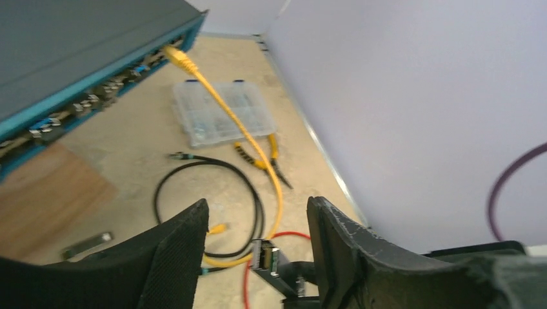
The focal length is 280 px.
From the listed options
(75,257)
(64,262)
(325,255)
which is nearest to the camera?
(64,262)

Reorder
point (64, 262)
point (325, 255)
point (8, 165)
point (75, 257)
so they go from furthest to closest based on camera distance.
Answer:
point (75, 257) > point (8, 165) > point (325, 255) > point (64, 262)

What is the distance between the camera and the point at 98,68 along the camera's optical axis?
0.570 feet

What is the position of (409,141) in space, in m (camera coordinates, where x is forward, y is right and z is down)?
(0.633, 0.303, -0.034)

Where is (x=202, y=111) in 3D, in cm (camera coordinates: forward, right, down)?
(54.4, -14.8, -8.9)

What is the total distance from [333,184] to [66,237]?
0.56 m

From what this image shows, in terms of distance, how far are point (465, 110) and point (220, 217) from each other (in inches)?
20.26

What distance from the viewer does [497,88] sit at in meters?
0.49

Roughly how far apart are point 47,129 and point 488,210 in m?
0.69

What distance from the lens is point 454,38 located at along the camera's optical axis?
0.52m

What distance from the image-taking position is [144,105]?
519mm

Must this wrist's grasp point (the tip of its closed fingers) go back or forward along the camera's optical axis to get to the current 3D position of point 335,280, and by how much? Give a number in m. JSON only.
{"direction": "back", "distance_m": 0.054}

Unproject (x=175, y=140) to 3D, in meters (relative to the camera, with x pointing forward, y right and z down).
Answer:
(0.524, -0.193, -0.032)

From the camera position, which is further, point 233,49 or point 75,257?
point 233,49

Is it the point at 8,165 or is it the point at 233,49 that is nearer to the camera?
the point at 8,165

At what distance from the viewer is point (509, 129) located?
0.50 m

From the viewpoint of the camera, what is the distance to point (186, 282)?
10.3 centimetres

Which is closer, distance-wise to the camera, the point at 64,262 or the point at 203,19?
the point at 64,262

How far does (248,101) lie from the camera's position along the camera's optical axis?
24.69 inches

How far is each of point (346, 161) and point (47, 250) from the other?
2.142 feet

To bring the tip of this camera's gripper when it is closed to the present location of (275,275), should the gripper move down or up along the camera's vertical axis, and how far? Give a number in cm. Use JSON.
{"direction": "down", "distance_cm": 2.9}

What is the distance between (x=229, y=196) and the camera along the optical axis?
0.54 metres

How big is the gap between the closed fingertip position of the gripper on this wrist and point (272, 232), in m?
0.42

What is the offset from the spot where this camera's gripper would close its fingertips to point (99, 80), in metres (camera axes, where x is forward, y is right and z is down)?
(0.023, -0.103, -0.072)

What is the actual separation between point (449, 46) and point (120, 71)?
58.1cm

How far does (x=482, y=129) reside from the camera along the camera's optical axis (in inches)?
20.70

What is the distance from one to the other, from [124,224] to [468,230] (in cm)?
66.2
